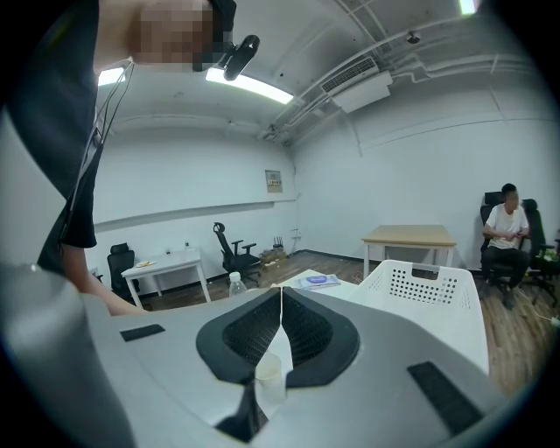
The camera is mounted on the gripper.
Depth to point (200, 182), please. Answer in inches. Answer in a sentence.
Measured from the camera, point (200, 182) is 88.1 in away.
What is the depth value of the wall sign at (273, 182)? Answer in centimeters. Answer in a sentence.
The depth of the wall sign at (273, 182) is 314.3 cm.
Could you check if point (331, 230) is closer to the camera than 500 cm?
Yes.
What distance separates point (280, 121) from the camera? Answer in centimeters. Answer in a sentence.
Measured from the camera, point (280, 121) is 256.6 cm away.
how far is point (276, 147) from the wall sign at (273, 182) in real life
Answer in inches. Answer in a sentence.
Going straight from the wall sign at (273, 182) to point (276, 147) covers 39.6 in.
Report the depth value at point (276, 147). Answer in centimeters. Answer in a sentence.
The range from the camera to point (276, 147) is 321.1 cm.
